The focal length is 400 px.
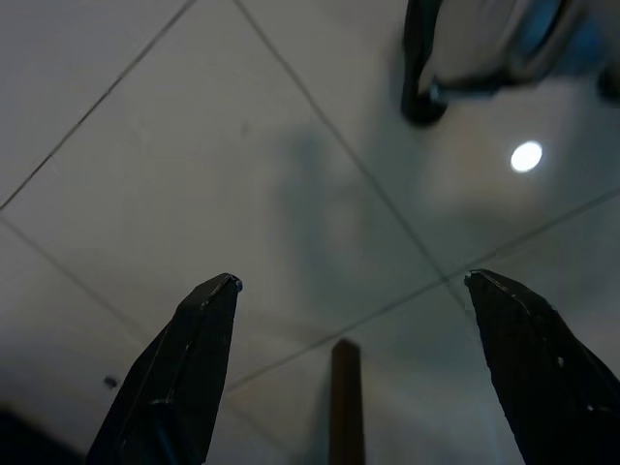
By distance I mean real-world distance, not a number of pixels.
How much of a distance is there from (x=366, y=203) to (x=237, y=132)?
0.715 ft

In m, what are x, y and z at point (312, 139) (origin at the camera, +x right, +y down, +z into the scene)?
(-0.002, -0.131, 0.568)

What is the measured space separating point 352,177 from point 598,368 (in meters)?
0.527

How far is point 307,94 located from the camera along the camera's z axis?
54.3 centimetres

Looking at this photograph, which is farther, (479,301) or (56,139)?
(56,139)

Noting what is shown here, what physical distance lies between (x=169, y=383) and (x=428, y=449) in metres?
0.959

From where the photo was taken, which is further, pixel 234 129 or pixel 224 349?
pixel 234 129

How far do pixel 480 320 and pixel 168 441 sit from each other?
0.081 meters

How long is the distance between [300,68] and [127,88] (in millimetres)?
253

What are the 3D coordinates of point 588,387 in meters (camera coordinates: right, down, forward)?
(0.047, 0.027, 0.067)

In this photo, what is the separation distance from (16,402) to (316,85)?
0.942 m

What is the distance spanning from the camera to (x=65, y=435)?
2.953ft

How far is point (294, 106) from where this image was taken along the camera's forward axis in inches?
21.67

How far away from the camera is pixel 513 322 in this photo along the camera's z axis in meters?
0.088

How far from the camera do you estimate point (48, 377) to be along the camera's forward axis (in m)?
0.843

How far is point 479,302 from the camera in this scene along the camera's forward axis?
0.107m

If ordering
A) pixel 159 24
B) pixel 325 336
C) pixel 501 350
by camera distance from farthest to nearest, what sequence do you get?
pixel 325 336 > pixel 159 24 > pixel 501 350

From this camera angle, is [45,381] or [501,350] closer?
[501,350]

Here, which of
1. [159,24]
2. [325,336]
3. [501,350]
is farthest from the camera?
[325,336]

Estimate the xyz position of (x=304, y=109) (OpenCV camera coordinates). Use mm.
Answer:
(-13, -168, 552)

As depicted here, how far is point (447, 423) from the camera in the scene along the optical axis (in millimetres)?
825

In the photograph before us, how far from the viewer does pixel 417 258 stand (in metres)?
0.632

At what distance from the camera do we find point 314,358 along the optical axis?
0.756 m
